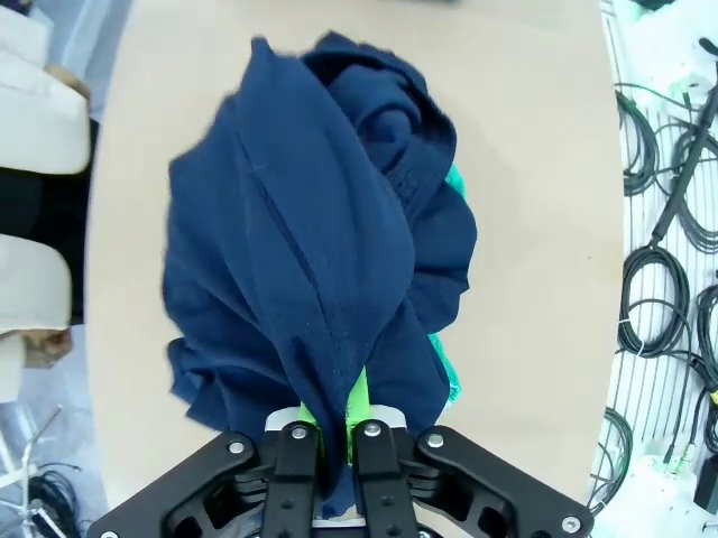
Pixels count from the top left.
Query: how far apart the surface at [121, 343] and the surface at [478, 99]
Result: 45.3 cm.
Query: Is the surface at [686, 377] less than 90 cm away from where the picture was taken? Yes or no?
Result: Yes.
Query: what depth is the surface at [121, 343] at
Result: 37.4 cm.
